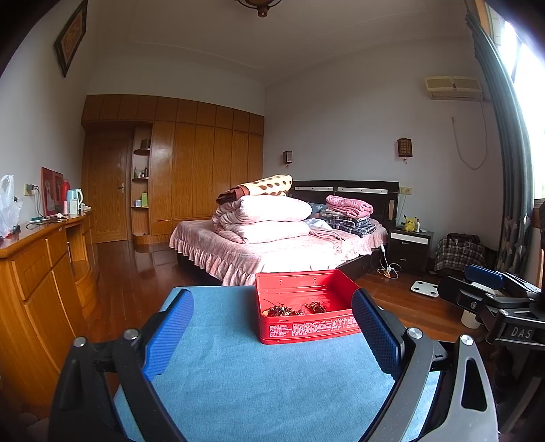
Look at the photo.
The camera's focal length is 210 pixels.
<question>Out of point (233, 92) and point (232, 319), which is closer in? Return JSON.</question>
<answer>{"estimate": "point (232, 319)"}</answer>
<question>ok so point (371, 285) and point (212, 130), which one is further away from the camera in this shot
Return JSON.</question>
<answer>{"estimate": "point (212, 130)"}</answer>
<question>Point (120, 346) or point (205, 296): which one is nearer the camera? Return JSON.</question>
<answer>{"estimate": "point (120, 346)"}</answer>
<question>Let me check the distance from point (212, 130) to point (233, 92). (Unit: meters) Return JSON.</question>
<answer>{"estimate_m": 1.017}</answer>
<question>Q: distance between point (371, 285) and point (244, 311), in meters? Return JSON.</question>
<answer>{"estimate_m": 1.676}</answer>
